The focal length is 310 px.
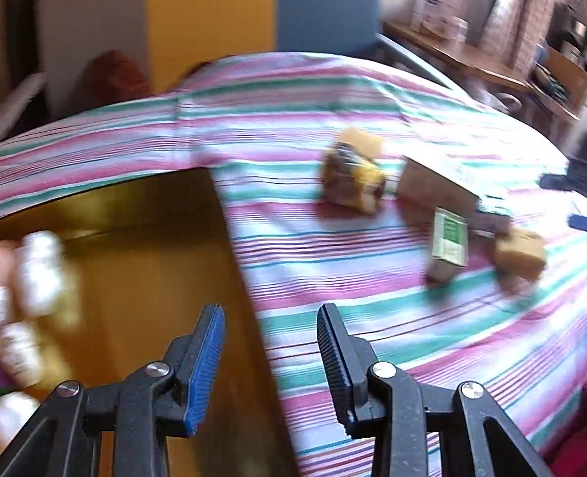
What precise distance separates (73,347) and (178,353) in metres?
0.180

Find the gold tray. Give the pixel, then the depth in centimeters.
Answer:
(158,261), 24.2 centimeters

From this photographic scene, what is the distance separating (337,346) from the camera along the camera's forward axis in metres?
0.087

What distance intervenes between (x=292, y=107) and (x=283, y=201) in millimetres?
198

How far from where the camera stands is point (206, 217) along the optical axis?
272mm

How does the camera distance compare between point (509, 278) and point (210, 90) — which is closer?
point (509, 278)

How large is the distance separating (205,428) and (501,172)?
522 mm

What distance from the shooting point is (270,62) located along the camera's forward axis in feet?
1.472

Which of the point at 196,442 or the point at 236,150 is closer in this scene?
the point at 196,442

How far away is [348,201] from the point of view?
0.292m

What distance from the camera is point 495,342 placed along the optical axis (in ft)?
0.736

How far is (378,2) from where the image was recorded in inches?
29.86

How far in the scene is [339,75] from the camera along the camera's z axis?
16.91 inches

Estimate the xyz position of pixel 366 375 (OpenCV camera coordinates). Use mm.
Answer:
(20, 37, 76)

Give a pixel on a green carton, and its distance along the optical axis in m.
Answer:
(448, 241), 0.258 m

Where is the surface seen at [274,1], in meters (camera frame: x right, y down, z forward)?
(-0.041, -0.690, 0.695)

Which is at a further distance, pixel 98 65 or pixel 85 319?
pixel 98 65

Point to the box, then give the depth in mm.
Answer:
(436,187), 301 mm

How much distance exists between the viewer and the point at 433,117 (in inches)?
18.87

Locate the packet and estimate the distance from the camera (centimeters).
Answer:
[351, 182], 28.0 centimeters

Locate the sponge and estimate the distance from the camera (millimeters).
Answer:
[520, 254], 255 millimeters

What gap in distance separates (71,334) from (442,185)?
0.378 metres
